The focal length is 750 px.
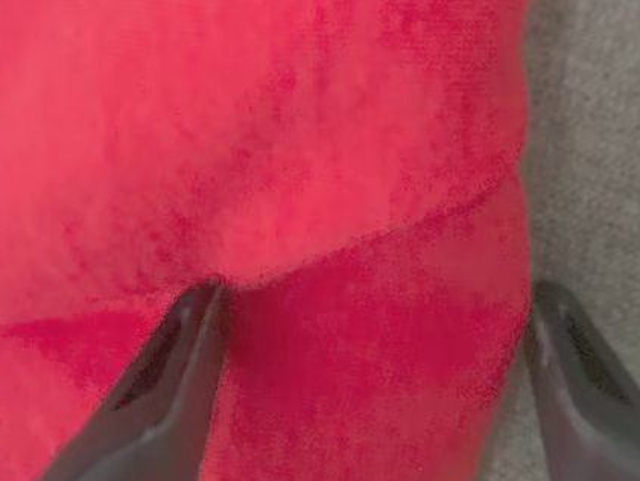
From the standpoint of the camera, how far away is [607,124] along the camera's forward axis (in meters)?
0.080

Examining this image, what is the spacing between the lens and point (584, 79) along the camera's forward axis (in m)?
0.081

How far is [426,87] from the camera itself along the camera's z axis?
0.268 ft

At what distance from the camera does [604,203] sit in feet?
0.270

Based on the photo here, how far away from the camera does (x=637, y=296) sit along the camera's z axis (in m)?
0.082

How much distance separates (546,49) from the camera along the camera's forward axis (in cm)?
8.1
